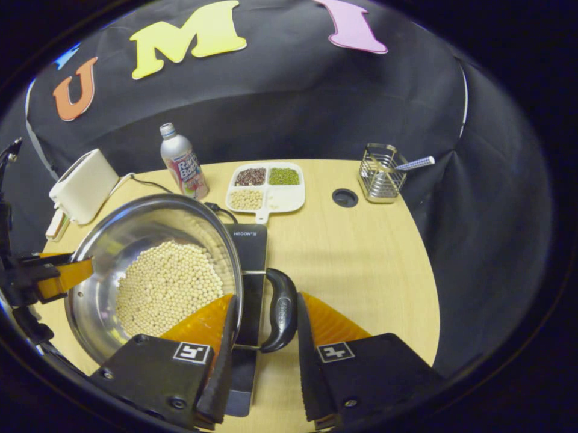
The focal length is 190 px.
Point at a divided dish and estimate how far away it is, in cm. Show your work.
Pixel: (267, 186)
Endpoints: (227, 193), (305, 193)
Span in the image = 305 − 227 = 78 px
Actual span ≈ 16.1 cm
Distance = focal length × actual span / span in the image = 190 × 16.1 / 78 = 39.2 cm
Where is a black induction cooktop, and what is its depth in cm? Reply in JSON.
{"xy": [250, 259], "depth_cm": 25.2}
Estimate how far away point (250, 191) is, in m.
0.395
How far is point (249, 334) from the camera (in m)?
0.185
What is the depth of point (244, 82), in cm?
38.3
